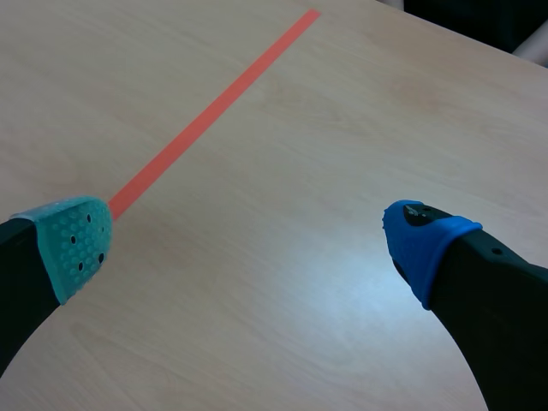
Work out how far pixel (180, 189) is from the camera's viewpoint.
34.0 cm

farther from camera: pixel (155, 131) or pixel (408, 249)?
pixel (155, 131)

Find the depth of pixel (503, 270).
6.8 cm

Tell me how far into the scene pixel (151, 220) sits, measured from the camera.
31.9 cm

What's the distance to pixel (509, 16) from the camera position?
62.9 cm

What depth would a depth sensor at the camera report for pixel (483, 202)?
37.4 cm

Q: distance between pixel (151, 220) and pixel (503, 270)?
30.2 cm

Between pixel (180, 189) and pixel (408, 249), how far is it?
28.0 cm

